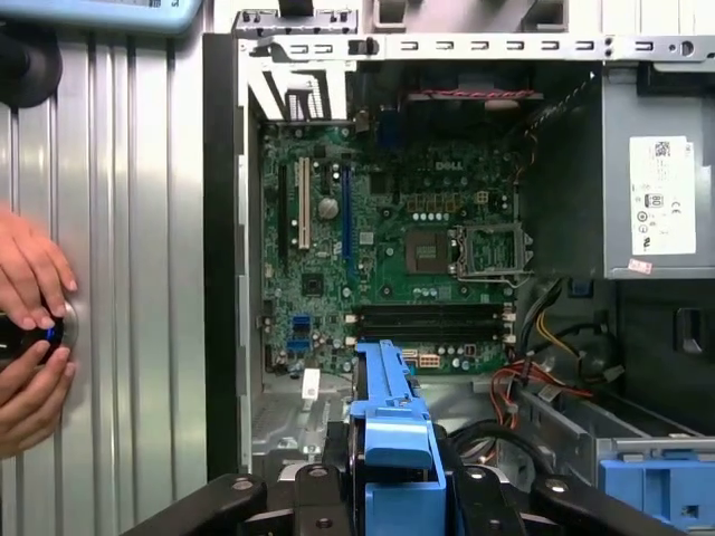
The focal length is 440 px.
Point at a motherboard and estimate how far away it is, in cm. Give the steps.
Location: (398, 246)
Opposite edges: (264, 249), (528, 251)
Size in the image = √((528 - 264)² + (251 - 249)²) = 264 px
Real size ≈ 24.5 cm
Depth = focal length × real size / size in the image = 440 × 24.5 / 264 = 40.8 cm
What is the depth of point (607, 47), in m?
0.273
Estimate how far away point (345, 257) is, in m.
0.420
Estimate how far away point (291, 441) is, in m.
0.293
